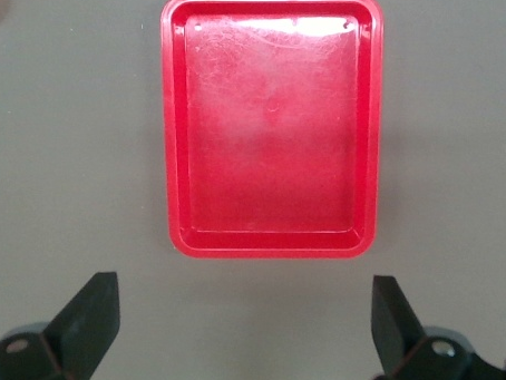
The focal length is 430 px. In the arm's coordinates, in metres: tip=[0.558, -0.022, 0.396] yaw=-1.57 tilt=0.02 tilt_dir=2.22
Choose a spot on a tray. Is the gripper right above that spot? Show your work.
Tray: at (273, 72)
Going straight down, the gripper lands at: (271, 135)
Offset right in the picture ≈ 0.004 m
Offset up in the picture ≈ 0.080 m
Picture right, in the arm's axes = (cos(yaw), sin(yaw)) = (cos(-1.57), sin(-1.57)) = (0.001, -1.000)
Picture up, in the arm's axes = (-sin(yaw), cos(yaw)) = (1.000, 0.001)
Move = offset right · picture right + offset up · picture up = 0.004 · (0.001, -1.000) + 0.080 · (1.000, 0.001) = (0.080, -0.004) m
Target = tip + move = (0.558, -0.022) + (0.080, -0.004) = (0.638, -0.026) m
Distance to move = √(0.080² + (-0.004)²) = 0.080 m
Lined up (within 0.02 m)? 0.080 ≥ 0.02, so no
